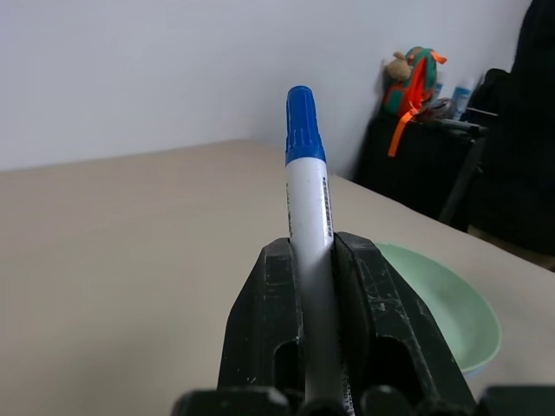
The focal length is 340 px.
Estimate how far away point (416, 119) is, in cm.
121.2
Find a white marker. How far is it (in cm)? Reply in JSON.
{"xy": [310, 229], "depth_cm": 9.4}
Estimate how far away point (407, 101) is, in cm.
120.2
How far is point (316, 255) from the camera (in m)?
0.090
